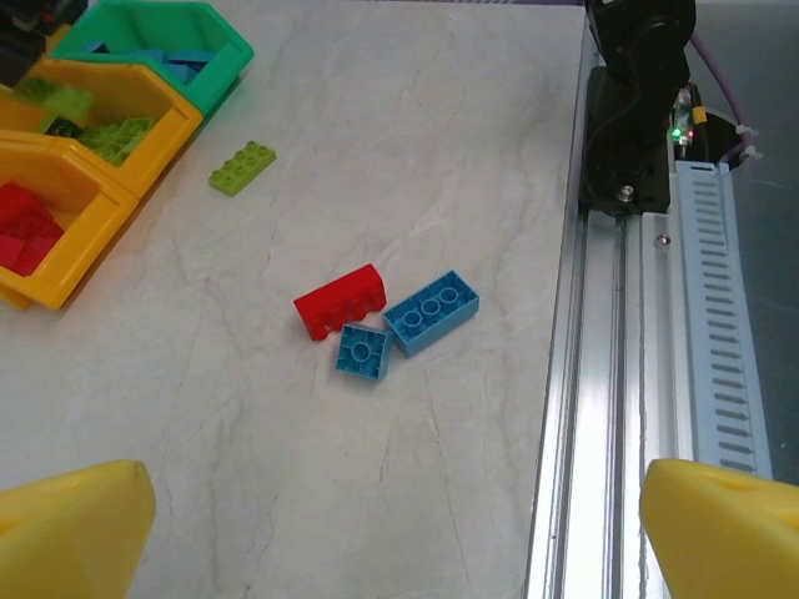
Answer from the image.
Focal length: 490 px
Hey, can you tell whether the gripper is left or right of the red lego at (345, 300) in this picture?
right
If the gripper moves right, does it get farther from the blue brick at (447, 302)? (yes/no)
no
